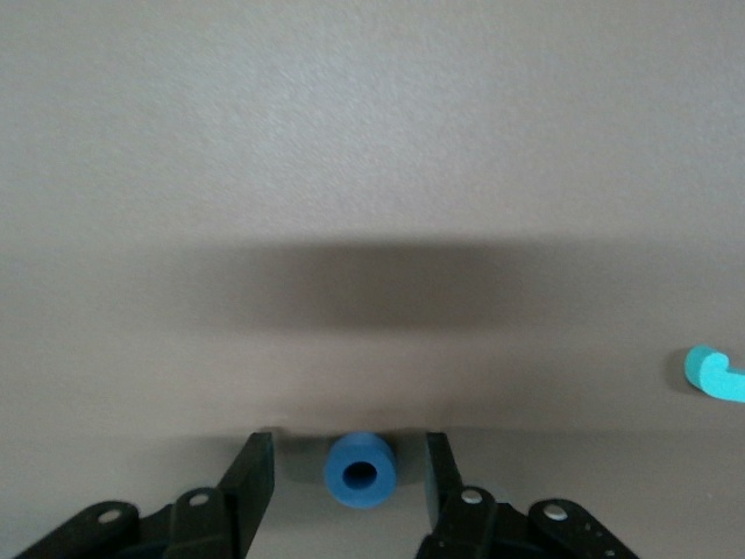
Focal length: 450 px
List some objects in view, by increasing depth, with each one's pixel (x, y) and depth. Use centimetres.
- cyan curved plastic piece: [708, 368], 15.1 cm
- blue cylinder: [360, 467], 15.9 cm

